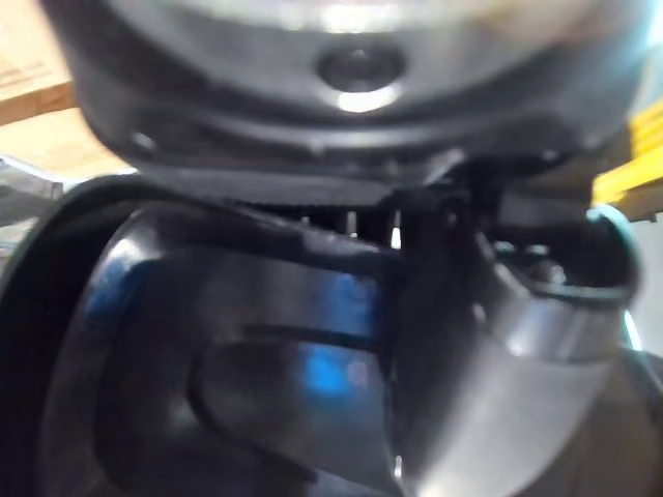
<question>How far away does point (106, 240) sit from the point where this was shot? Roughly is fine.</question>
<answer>10 centimetres.</answer>
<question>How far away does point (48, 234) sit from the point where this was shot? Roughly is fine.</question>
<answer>8 centimetres.</answer>
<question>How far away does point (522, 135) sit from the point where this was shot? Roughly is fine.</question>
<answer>4 centimetres.</answer>
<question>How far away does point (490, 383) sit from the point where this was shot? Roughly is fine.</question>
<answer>4 centimetres.</answer>
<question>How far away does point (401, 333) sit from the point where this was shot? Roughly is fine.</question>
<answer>7 centimetres.</answer>
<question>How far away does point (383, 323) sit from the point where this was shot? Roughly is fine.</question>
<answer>11 centimetres.</answer>
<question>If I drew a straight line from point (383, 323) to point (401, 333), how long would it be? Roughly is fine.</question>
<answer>4 centimetres.</answer>
